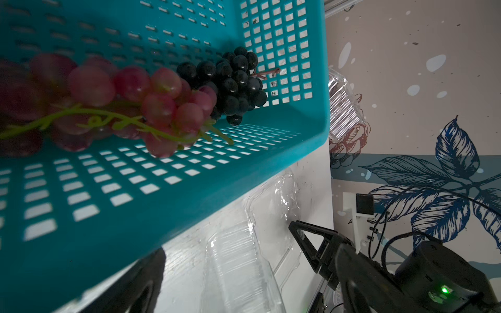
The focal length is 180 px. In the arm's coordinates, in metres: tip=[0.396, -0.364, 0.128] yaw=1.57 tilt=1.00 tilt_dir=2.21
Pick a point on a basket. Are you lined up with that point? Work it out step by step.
Basket: at (244, 173)
Spot straight below the gripper: (159, 216)
Offset right in the image ≈ -0.002 m
Offset up in the image ≈ 0.040 m
Image right, in the arm's axes = (cos(yaw), sin(yaw)) = (cos(1.57), sin(1.57)) = (0.001, 1.000)
Image up, in the arm's axes = (-sin(yaw), cos(yaw)) = (-1.000, 0.001)
Move = offset right · image right + offset up · image up = -0.002 · (0.001, 1.000) + 0.040 · (-1.000, 0.001) = (-0.040, -0.002) m
Goal = tip + move = (0.396, -0.364) + (-0.040, -0.002) = (0.356, -0.366) m
Length of the move = √((-0.040)² + (-0.002)²) = 0.040 m
Lined up (within 0.02 m)? 0.040 ≥ 0.02, so no
